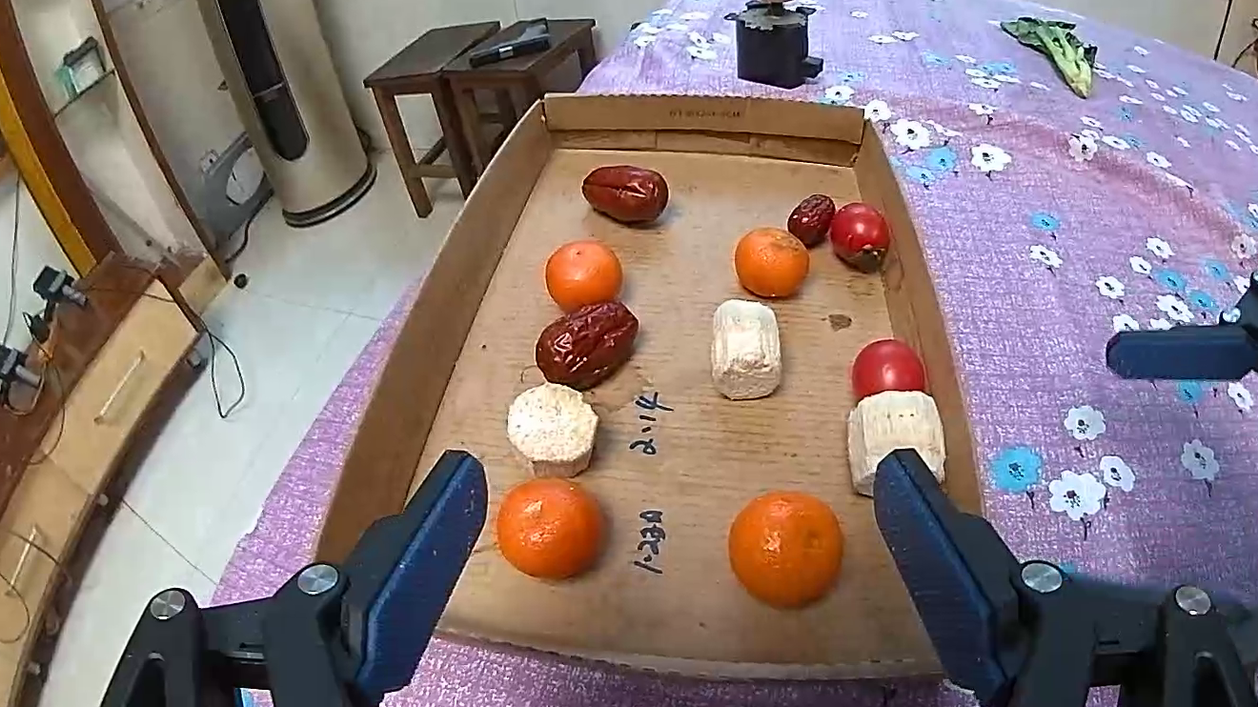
Determine whether the wrinkled date located at column 589, row 342 is wider than 7 cm. (Y/N)
Answer: N
Do you think the wrinkled date located at column 589, row 342 or the shallow cardboard tray located at column 737, row 162 is closer to the camera?
Answer: the wrinkled date
How long is the wrinkled date located at column 589, row 342 physically?
Answer: 4.4 cm
